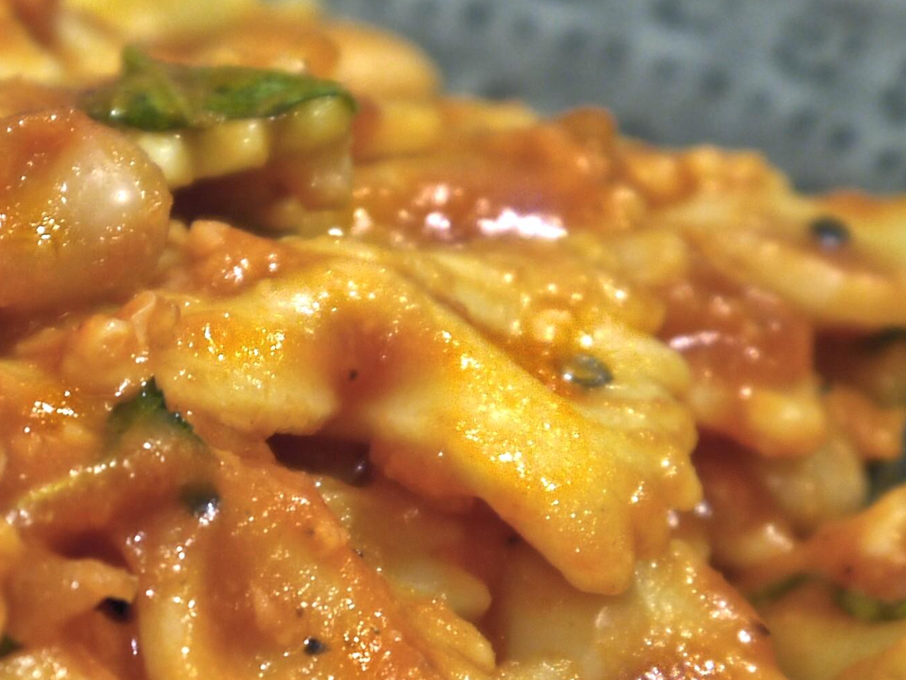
Input: Measure the farfalle pasta piece seen at (429, 406) to the chopped herb flake seen at (840, 598), straight line.
Output: Looks like 3.5 centimeters.
Input: Tell me how far into the scene the chopped herb flake seen at (840, 598) sits, measured from the camera.
Output: The depth is 23.0 centimeters.
Input: What's the range from the camera to the farfalle pasta piece seen at (429, 406)?
Output: Depth: 21.7 centimeters.
Input: Guess how far the spot at pixel (38, 220) is from the lens.
Output: Roughly 21.2 centimeters from the viewpoint.
Input: Which is the closer of the two, the spot at pixel (439, 497) or the spot at pixel (564, 47)?
Output: Looks like the spot at pixel (439, 497).
